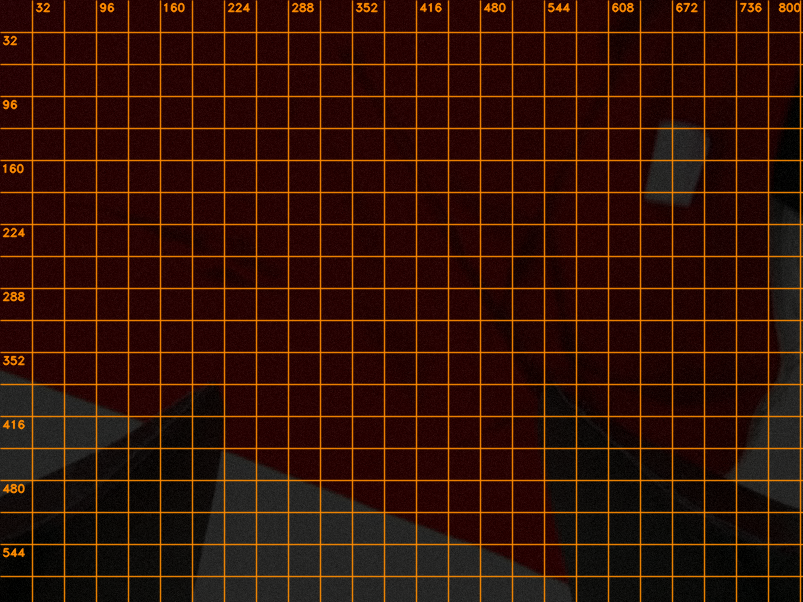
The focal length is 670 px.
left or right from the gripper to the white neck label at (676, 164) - right
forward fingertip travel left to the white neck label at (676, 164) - 9.5 cm
